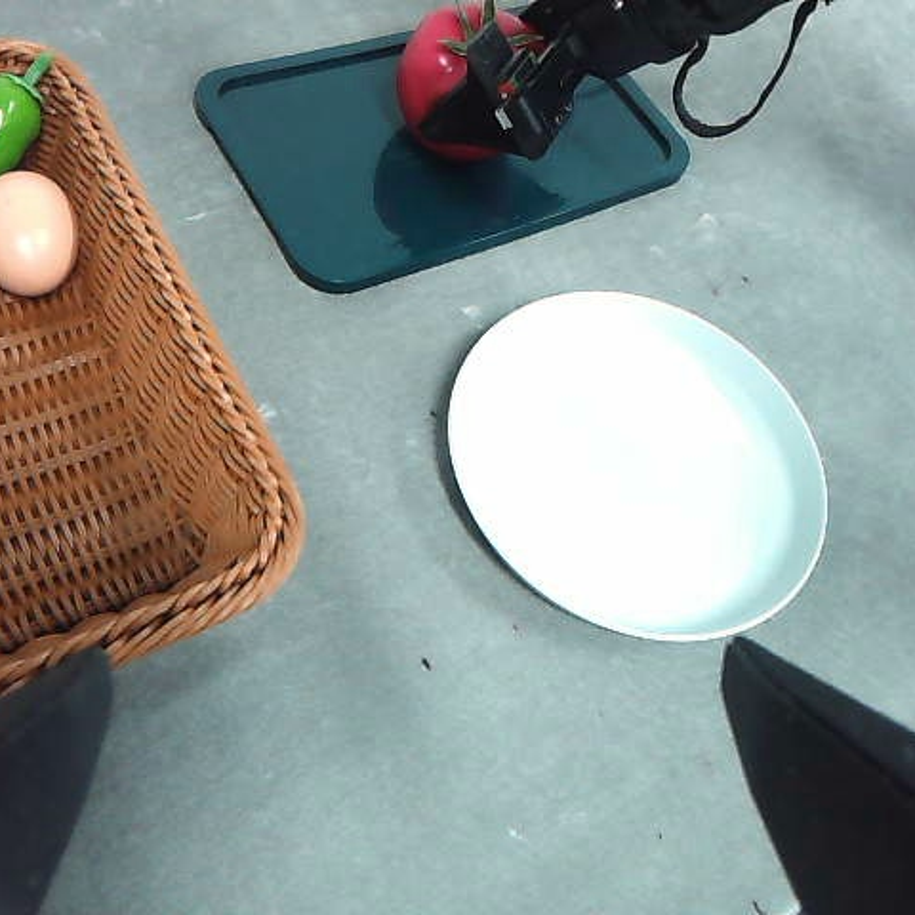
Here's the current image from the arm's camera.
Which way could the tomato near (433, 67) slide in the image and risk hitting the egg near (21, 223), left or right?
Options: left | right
left
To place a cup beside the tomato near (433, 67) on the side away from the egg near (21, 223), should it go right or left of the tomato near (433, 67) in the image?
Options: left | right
right
